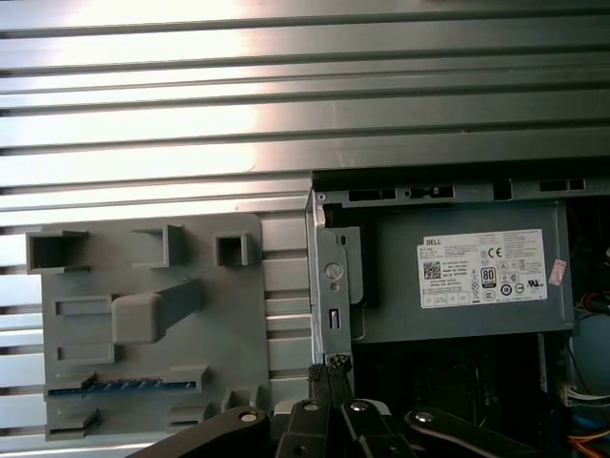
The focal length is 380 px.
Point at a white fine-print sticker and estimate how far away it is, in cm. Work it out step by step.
Pixel: (488, 267)
Opposite edges: (419, 273), (544, 264)
Size in pixels = √((544 - 419)² + (273 - 264)²) = 125 px
Actual size ≈ 7.6 cm
Distance from the camera = focal length × actual size / size in pixels = 380 × 7.6 / 125 = 23.1 cm
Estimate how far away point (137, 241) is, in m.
0.373
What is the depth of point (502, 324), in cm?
22.4
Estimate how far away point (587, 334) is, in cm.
37.0
